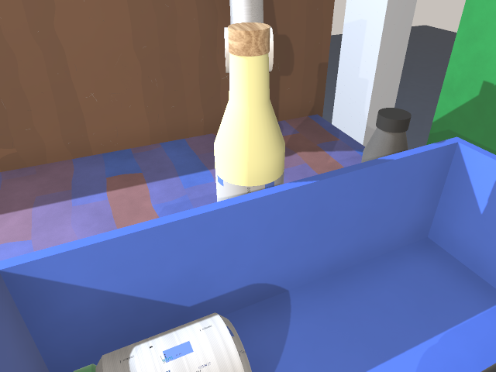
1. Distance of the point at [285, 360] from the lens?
Around 306 millimetres
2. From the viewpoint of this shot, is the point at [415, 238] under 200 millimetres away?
No
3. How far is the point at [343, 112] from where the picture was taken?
Around 1582 millimetres
